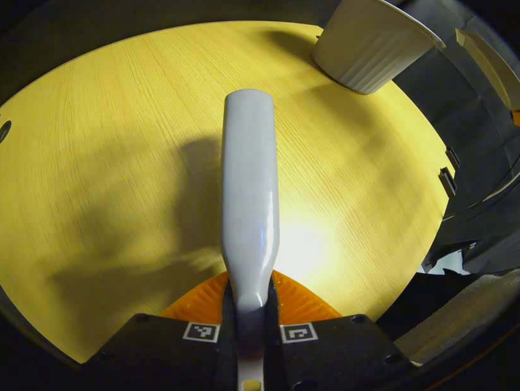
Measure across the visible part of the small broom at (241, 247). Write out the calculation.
Actual span ≈ 3.1 cm
Opposite edges: (222, 247), (278, 247)
Span in pixels = 278 − 222 = 56 px
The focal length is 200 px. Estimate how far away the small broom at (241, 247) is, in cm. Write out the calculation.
Distance = focal length × actual span ÷ span in pixels = 200 × 3.1 ÷ 56 = 11.1 cm
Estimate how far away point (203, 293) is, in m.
0.099
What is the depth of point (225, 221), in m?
0.108
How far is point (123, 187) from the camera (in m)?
0.166
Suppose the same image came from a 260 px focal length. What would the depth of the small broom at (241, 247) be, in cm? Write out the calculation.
Distance = focal length × actual span ÷ span in pixels = 260 × 3.1 ÷ 56 = 14.4 cm
